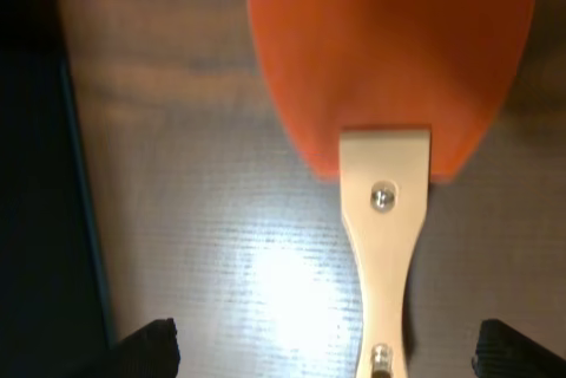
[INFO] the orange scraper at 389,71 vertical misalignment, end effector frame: up 6.0 cm
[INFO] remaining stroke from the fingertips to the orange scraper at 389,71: 7.3 cm
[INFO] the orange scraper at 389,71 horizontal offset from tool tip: right 2.3 cm
